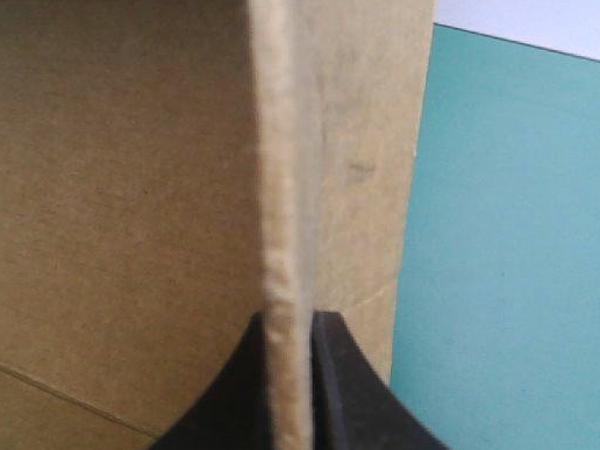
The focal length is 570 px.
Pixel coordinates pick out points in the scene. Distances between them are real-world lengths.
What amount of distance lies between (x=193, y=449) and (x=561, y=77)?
0.460 metres

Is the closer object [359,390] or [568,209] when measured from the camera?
[359,390]

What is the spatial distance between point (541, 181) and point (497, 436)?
180mm

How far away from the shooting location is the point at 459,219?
1.388 ft

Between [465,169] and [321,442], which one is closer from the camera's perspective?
[321,442]

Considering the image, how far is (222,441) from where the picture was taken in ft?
0.245

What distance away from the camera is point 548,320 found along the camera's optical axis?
38.9 centimetres

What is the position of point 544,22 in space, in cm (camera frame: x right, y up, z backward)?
(19.5, 16.2, -46.1)

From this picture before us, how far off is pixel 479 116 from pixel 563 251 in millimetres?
121

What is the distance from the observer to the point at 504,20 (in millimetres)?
468

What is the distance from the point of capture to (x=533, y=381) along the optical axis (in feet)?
1.238

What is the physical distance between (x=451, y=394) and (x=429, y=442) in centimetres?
32.7

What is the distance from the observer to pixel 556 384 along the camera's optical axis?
1.229 feet

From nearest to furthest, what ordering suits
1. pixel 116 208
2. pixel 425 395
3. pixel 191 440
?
pixel 191 440 < pixel 116 208 < pixel 425 395

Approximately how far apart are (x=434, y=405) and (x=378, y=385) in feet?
1.027

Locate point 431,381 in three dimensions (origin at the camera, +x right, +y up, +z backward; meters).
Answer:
(0.087, -0.103, -0.386)

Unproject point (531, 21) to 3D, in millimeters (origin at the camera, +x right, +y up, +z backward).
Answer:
(186, 164, -463)

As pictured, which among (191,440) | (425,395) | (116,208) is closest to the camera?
(191,440)

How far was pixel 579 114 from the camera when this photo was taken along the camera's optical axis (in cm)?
43.9

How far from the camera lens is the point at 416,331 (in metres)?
0.399

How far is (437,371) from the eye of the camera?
1.274 feet

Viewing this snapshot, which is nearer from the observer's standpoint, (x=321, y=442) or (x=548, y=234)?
(x=321, y=442)
